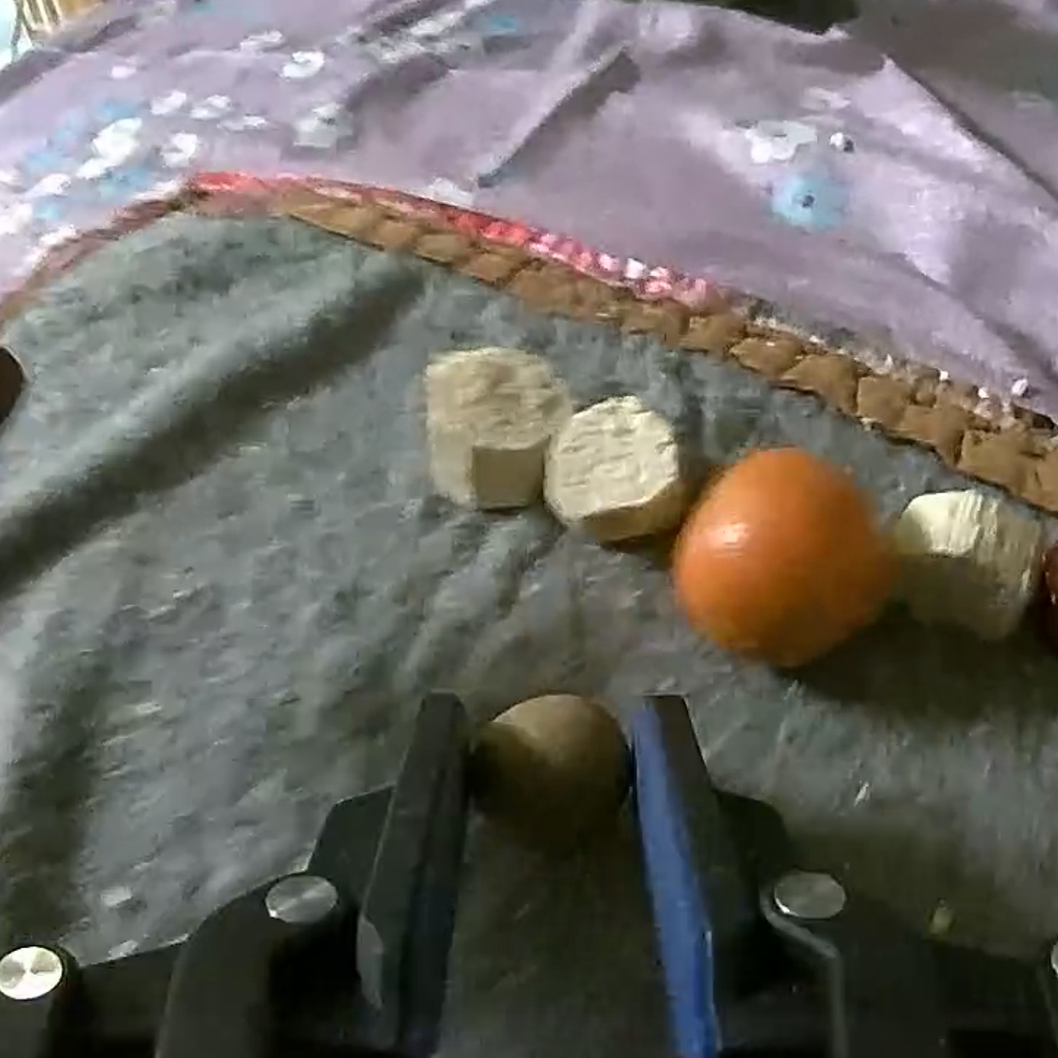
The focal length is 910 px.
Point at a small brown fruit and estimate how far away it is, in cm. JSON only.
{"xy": [552, 762], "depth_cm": 11.7}
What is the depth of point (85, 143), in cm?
33.5
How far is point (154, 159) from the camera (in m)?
0.31
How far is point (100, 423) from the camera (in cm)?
20.1
